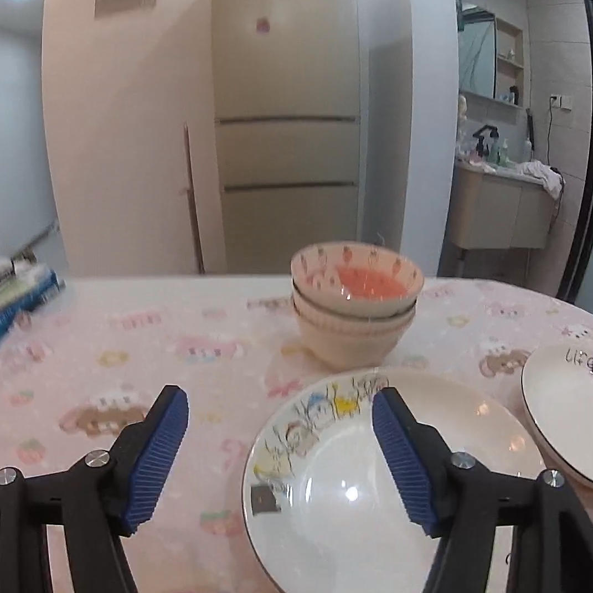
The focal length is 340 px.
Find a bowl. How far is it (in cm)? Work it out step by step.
Pixel: (341, 351)
Edge pixels: (302, 338), (396, 345)
Size in pixels = sqrt((396 - 302)^2 + (345 - 338)^2) = 94 px
Actual size ≈ 8.6 cm
Distance from the camera = focal length * actual size / size in pixels = 340 * 8.6 / 94 = 31.1 cm
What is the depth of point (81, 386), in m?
0.298
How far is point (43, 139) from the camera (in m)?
2.715
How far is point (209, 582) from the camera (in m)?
0.151
